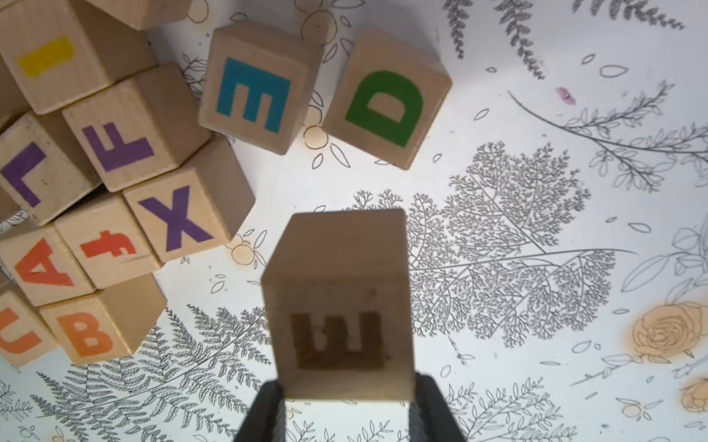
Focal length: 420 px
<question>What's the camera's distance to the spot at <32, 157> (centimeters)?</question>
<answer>13.5</answer>
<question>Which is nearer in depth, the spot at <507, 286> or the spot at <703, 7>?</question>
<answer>spot at <703, 7></answer>
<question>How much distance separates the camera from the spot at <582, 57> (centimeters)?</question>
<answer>13.5</answer>
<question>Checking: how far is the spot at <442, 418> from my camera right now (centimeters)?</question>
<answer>8.7</answer>
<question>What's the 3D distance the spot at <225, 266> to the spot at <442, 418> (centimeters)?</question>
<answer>12.7</answer>
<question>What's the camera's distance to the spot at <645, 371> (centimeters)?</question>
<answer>19.5</answer>
